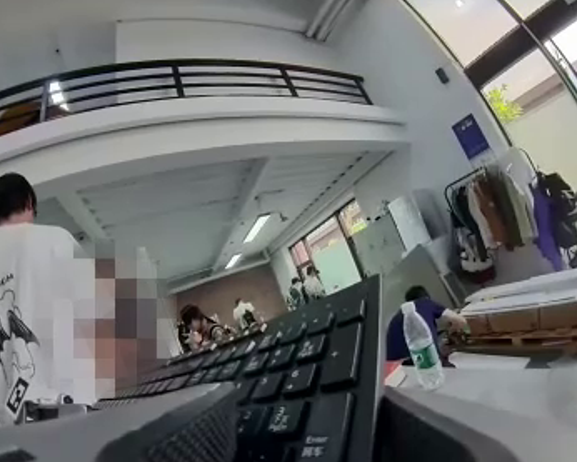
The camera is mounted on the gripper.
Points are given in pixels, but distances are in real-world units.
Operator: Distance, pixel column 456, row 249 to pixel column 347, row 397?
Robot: 316.4 cm
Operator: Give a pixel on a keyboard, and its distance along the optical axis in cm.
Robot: column 301, row 396, 8.1 cm
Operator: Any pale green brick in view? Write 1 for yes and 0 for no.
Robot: 0
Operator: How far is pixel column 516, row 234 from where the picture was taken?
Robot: 200.1 cm
